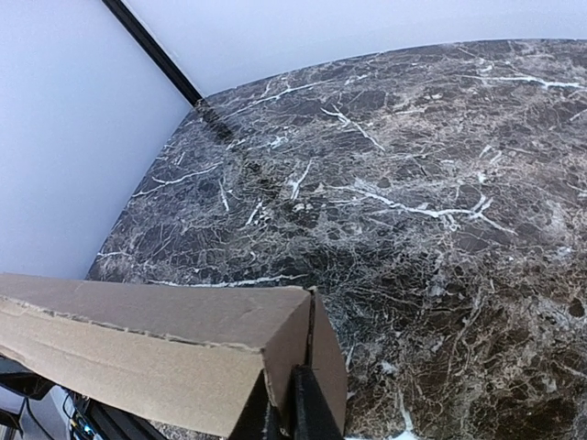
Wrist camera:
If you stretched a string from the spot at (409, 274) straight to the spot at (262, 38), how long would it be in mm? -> 605
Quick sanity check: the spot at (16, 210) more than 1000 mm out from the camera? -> No.
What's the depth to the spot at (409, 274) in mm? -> 279
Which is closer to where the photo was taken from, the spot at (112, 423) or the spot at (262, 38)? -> spot at (112, 423)
